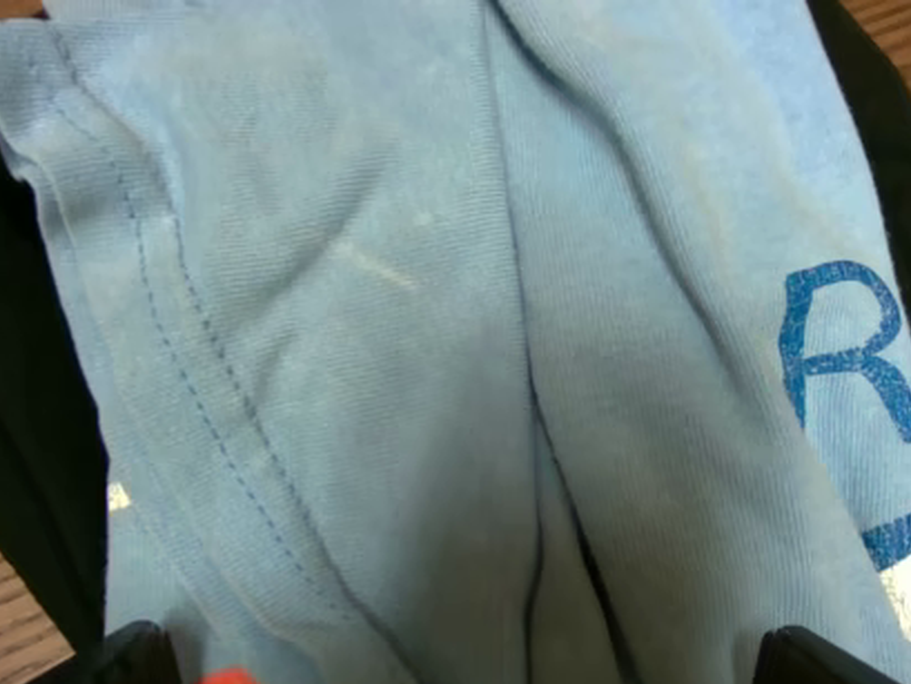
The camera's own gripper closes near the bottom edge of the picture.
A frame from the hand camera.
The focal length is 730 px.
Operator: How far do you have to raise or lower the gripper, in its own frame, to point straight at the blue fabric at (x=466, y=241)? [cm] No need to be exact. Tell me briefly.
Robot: Move 5 cm up.
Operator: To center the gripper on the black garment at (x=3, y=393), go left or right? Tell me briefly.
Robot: Going by the photo, left.
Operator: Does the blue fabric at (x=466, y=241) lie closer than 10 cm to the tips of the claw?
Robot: Yes
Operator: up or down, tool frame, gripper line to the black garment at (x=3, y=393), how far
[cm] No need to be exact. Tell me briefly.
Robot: Approximately 3 cm up.
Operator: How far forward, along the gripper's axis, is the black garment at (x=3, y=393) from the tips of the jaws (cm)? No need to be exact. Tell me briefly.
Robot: About 2 cm.
